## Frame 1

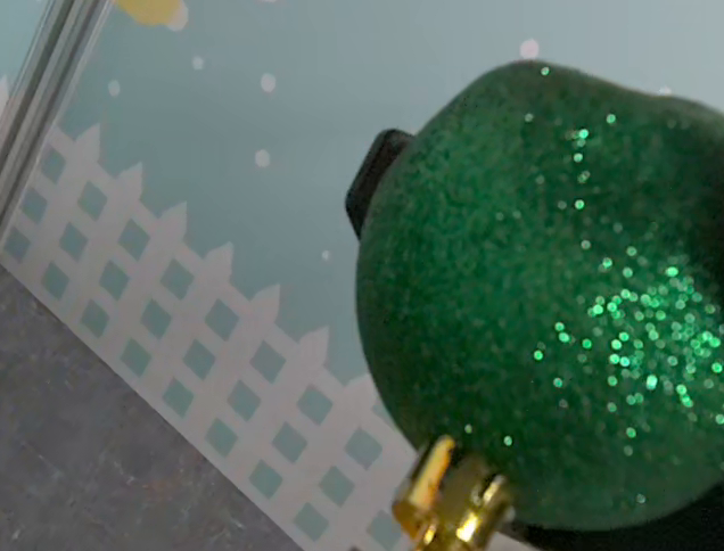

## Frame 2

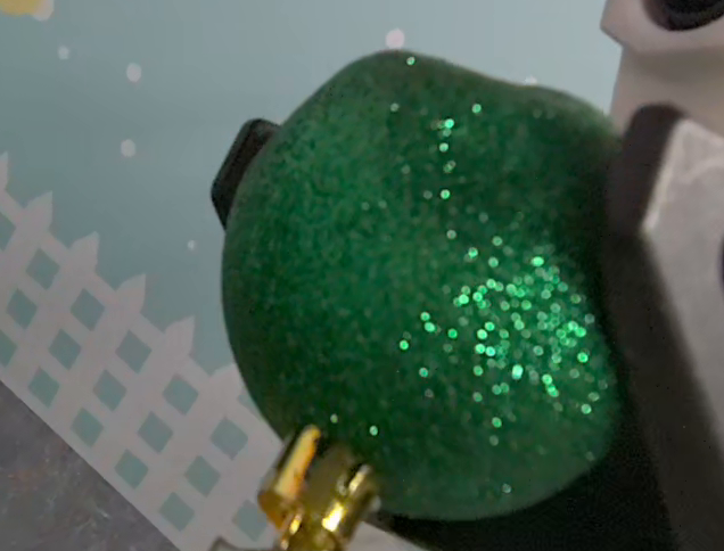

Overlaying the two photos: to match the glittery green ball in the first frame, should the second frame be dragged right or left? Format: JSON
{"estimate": "right"}
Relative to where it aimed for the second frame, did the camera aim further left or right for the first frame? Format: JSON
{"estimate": "left"}
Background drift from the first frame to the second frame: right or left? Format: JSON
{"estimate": "left"}
